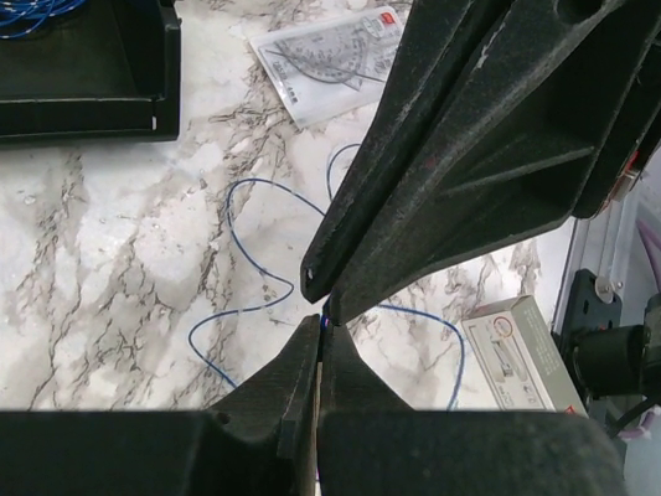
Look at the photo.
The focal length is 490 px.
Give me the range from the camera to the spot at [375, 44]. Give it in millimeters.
458 millimeters.
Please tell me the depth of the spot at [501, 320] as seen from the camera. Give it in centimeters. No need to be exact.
38 centimeters.
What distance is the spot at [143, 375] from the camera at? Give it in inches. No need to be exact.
11 inches.
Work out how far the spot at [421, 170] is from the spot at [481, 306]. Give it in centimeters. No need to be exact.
36 centimeters.
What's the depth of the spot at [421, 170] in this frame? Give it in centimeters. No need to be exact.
10 centimeters.
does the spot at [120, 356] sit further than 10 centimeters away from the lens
Yep.
